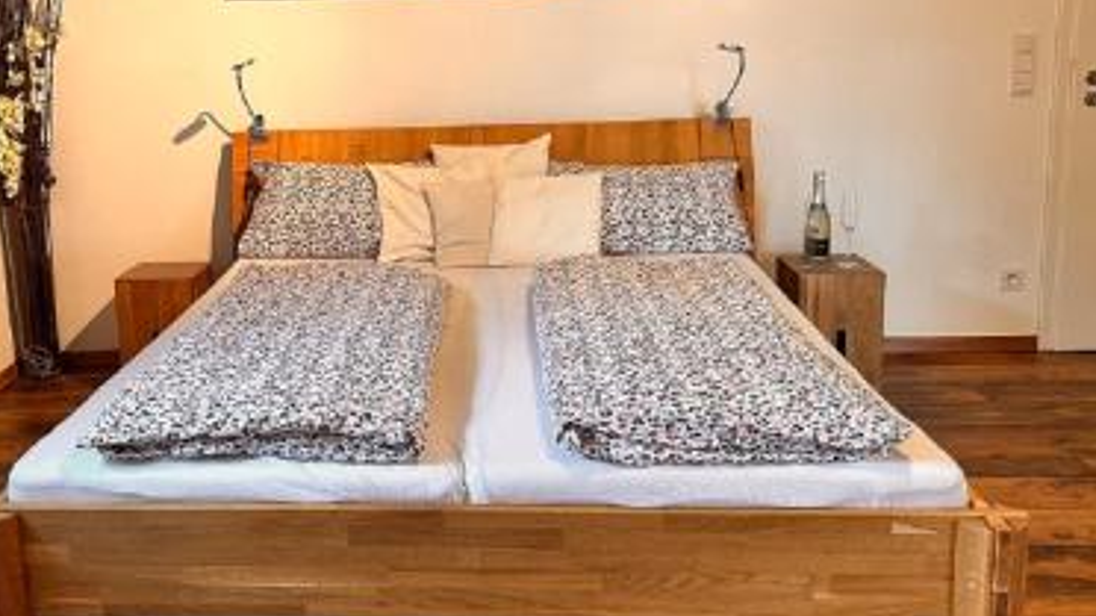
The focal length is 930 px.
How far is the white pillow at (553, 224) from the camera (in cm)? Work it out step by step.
Edges: (494, 218), (601, 218)
Real size ≈ 34.1 cm
Apparent size = 601 − 494 = 107 px
Depth = focal length × real size / apparent size = 930 × 34.1 / 107 = 296.4 cm
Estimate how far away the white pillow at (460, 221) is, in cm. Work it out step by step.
Edges: (460, 176), (460, 267)
Real size ≈ 28.9 cm
Apparent size = 267 − 176 = 91 px
Depth = focal length × real size / apparent size = 930 × 28.9 / 91 = 295.4 cm
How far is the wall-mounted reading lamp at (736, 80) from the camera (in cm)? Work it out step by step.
Edges: (730, 42), (726, 120)
Real size ≈ 27.8 cm
Apparent size = √((730 − 726)² + (120 − 42)²) = 78 px
Depth = focal length × real size / apparent size = 930 × 27.8 / 78 = 331.5 cm
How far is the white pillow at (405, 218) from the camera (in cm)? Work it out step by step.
Edges: (400, 163), (403, 262)
Real size ≈ 32.2 cm
Apparent size = √((403 − 400)² + (262 − 163)²) = 99 px
Depth = focal length × real size / apparent size = 930 × 32.2 / 99 = 302.5 cm
